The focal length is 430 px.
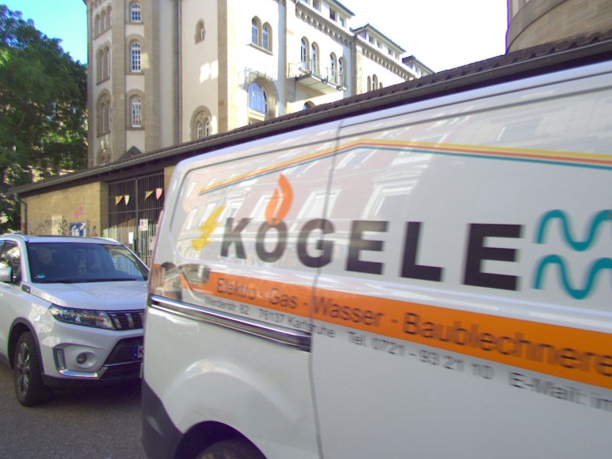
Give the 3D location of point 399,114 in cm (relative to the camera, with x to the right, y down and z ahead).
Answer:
(27, -33, 128)

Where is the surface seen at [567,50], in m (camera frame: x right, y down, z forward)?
(0.65, -0.44, 1.10)

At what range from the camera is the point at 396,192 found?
3.86 feet

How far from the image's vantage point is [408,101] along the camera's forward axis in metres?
1.40

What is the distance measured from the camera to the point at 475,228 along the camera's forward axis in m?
1.21

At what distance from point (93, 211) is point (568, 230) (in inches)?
546

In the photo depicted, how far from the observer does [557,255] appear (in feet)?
3.45

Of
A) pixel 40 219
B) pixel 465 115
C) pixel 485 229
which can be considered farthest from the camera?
pixel 40 219

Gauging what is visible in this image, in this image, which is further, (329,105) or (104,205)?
(104,205)

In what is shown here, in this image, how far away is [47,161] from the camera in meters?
30.2

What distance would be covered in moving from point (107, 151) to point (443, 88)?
23.6m

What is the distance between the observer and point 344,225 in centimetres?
148

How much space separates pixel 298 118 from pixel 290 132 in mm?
54

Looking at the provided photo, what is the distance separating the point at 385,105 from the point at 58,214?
15.9 meters

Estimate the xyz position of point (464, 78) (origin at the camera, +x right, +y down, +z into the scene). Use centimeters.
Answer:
(49, -45, 135)

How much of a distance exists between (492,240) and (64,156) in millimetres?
31128

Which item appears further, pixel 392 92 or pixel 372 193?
pixel 372 193

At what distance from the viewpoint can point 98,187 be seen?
12.8m

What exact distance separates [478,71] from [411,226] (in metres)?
0.46

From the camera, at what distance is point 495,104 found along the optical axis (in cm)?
129

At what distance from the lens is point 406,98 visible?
1314mm

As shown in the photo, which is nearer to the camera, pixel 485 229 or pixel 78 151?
pixel 485 229

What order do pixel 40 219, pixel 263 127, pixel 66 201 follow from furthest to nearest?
pixel 40 219 → pixel 66 201 → pixel 263 127
